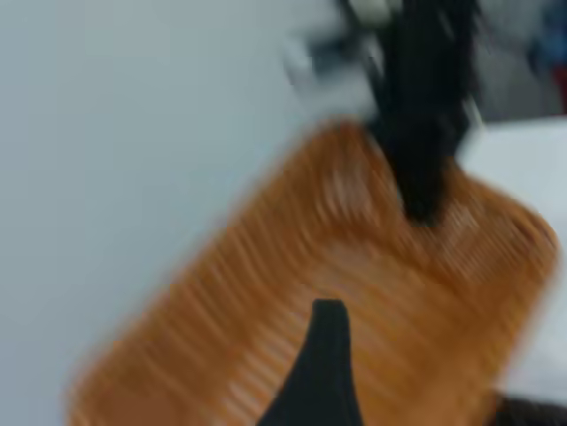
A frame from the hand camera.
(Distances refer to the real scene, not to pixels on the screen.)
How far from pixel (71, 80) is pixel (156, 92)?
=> Around 12.5 cm
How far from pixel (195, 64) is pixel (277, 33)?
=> Around 22.5 cm
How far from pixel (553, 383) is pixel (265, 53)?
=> Around 64.1 cm
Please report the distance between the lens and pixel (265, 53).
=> Around 90.2 cm
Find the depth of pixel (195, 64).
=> Around 76.4 cm
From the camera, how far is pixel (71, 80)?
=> Around 60.1 cm
